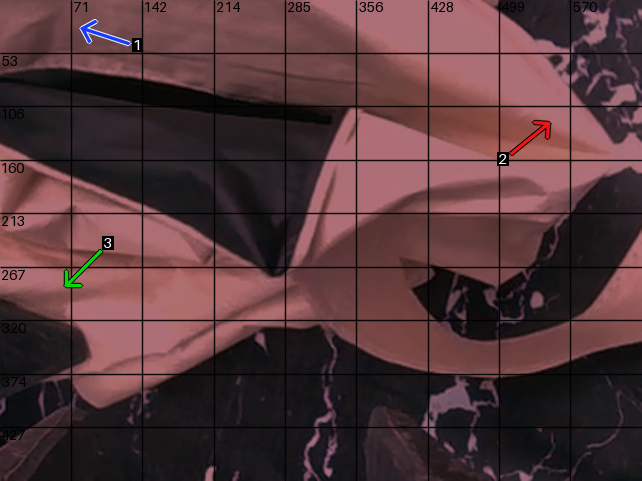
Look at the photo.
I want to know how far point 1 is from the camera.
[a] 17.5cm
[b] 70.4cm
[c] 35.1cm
a
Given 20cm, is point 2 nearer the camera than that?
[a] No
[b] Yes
b
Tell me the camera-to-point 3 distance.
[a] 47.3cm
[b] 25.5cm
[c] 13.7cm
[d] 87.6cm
b
